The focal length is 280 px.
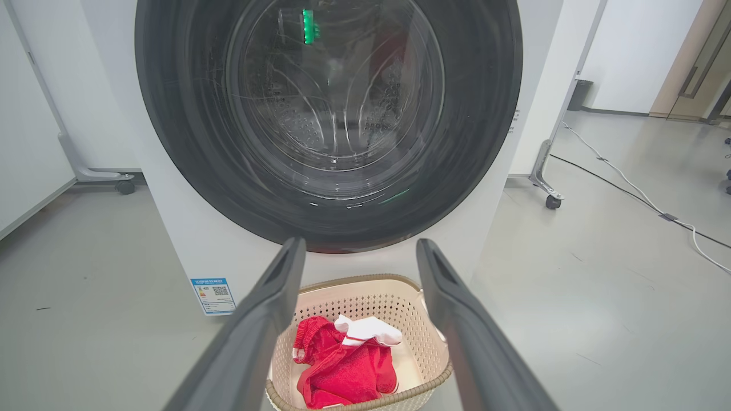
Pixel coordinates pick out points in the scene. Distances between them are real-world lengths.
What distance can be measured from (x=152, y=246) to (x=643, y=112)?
4.08m

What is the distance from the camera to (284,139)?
426 millimetres

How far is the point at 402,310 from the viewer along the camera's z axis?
53.4 centimetres

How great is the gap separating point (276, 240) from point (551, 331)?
61.0cm

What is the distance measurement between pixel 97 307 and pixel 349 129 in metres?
0.67

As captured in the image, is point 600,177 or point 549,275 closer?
point 549,275

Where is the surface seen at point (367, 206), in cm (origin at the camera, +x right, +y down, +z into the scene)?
(0.3, 0.7, 43.4)

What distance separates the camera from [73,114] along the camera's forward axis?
81.7cm

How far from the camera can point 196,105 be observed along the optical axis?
1.113 feet

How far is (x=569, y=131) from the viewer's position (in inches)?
80.99

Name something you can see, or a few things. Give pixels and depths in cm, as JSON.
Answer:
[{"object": "white washing machine", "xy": [188, 251], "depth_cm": 47.0}, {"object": "cream basket", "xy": [425, 343], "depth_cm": 47.6}]

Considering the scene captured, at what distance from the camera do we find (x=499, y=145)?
1.245ft

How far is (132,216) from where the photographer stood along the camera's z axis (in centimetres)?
86.1

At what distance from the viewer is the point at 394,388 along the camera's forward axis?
0.42 m

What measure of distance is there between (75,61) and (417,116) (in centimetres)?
99.1

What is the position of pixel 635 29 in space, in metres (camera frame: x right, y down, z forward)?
(2.393, -1.546, 2.319)

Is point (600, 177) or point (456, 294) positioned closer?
point (456, 294)

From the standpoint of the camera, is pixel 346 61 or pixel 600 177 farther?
pixel 600 177
